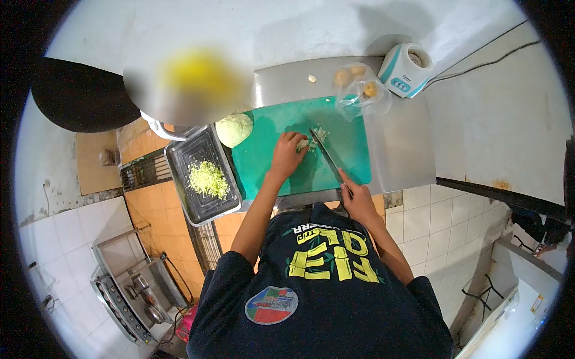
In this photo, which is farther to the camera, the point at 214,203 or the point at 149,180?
the point at 149,180

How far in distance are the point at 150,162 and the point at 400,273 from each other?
7.386 feet

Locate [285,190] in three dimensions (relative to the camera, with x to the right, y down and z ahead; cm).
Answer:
(-3.9, 2.8, 59.9)

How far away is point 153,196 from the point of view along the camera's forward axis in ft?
4.908

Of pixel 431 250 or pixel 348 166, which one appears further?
pixel 431 250

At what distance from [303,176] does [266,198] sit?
0.175 meters

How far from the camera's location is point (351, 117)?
50.6cm

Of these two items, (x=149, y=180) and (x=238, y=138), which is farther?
(x=149, y=180)

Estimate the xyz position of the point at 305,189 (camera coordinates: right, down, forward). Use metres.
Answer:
(0.026, 0.024, 0.592)

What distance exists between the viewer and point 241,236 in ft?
1.339

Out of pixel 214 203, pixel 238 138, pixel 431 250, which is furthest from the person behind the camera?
pixel 431 250

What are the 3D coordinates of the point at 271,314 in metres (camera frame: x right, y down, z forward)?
(-0.033, 0.174, 0.192)

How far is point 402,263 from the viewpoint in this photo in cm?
38.9

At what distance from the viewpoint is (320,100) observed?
21.43 inches

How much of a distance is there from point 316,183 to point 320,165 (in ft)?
0.185

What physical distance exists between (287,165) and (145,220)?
6.855 feet

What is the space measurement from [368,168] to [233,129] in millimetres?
437

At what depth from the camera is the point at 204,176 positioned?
614mm

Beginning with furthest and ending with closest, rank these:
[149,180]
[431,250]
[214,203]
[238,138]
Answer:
[149,180]
[431,250]
[214,203]
[238,138]

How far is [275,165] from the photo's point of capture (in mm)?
496

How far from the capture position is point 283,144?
49.6cm

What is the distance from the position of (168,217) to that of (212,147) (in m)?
1.429

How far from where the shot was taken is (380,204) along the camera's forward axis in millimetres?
1336
